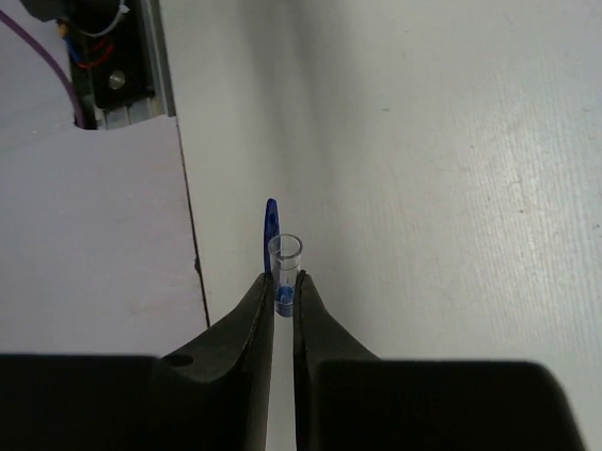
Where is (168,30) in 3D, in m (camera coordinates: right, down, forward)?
(-0.136, -0.200, 0.432)

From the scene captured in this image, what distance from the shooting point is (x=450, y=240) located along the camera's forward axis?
1.132ft

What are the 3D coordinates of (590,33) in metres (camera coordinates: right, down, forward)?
(0.221, -0.146, 0.318)

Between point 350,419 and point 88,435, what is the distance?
0.063 ft

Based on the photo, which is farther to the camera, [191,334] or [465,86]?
[191,334]

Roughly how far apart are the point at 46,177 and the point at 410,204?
404 mm

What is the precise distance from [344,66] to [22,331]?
1.526 ft

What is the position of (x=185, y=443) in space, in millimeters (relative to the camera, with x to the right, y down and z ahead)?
(-13, 24, 45)

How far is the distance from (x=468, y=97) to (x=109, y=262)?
38.6 centimetres

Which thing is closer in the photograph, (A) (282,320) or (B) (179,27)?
(A) (282,320)

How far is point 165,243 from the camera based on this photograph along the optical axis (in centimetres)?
42.5

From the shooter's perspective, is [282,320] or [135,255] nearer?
[282,320]

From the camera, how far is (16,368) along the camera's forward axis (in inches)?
1.31

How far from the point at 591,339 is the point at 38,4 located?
527mm

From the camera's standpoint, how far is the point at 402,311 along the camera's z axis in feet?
1.166

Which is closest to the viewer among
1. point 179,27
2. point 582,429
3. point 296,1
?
point 582,429

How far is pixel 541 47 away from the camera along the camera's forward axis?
32.8cm

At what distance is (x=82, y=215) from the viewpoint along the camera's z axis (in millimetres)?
459

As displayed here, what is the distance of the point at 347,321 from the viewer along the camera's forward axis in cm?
37.0

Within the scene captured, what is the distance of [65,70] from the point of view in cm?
47.1

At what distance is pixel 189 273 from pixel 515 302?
0.969 feet

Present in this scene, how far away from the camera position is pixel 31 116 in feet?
1.590

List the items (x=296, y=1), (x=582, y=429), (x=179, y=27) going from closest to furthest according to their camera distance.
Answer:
(x=582, y=429)
(x=296, y=1)
(x=179, y=27)
